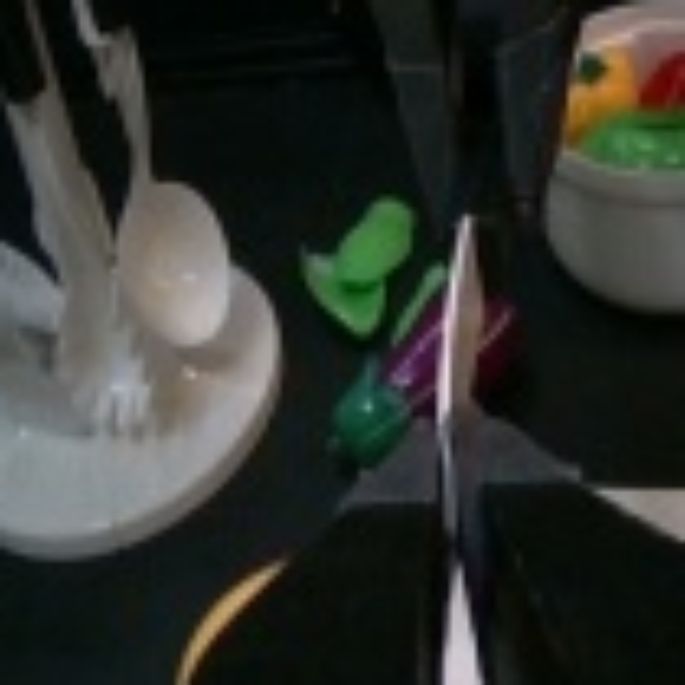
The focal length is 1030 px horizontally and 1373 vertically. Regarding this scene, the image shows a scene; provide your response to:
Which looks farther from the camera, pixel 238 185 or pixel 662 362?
pixel 238 185

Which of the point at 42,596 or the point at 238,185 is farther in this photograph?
the point at 238,185

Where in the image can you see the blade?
(446, 329)

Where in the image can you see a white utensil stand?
(48, 231)

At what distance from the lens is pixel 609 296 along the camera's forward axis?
37.6 cm

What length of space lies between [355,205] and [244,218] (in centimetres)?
5.2

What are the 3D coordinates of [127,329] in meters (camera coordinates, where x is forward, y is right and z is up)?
(0.362, -0.074, 0.004)

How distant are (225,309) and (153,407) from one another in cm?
3.8

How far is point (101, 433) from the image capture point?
38.2 cm

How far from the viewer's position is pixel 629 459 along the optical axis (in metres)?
0.336

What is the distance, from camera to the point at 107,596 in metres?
0.350

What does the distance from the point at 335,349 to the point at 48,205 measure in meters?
0.117

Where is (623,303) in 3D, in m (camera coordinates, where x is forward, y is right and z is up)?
(0.373, 0.104, 0.011)

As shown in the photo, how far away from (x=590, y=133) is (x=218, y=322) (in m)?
0.148

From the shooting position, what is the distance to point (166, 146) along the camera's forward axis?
20.81 inches

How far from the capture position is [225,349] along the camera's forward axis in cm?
39.5

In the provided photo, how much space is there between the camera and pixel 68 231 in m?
0.351

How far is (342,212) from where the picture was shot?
0.462 metres
